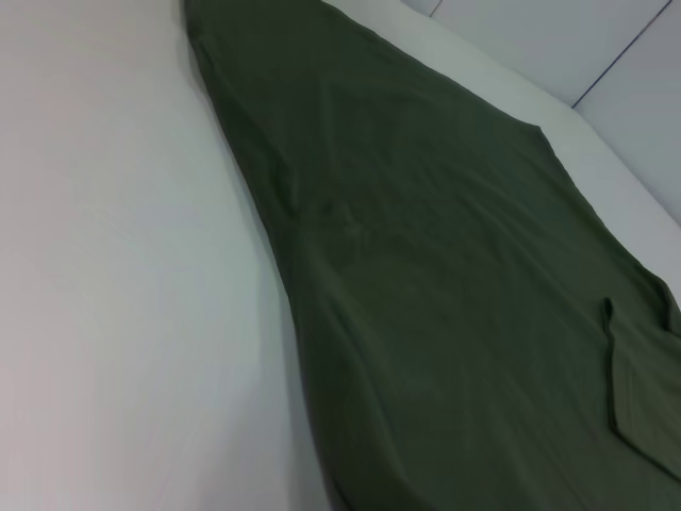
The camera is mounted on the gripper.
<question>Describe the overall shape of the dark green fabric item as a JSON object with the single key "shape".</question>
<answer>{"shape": "long and irregular"}</answer>
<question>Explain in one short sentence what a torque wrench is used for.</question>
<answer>A torque wrench is used to tighten a fastener to a specific torque.</answer>
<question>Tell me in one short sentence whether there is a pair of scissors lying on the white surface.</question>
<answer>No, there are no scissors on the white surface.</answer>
<question>The spot at (468, 400) and the shirt at (447, 277): which is further from the camera?</question>
<answer>The shirt at (447, 277) sits farther back.</answer>
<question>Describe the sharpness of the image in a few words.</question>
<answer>Soft and slightly blurry.</answer>
<question>If you measured straight from the spot at (604, 114) to the shirt at (447, 277) with a ruler, what would you get? Use centimetres.</question>
<answer>Straight line: 94.5 cm.</answer>
<question>Camera distance of the spot at (516, 391)? Use centimetres.</question>
<answer>Roughly 35.6 cm.</answer>
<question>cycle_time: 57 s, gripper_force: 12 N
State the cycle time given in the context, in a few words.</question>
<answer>57 seconds.</answer>
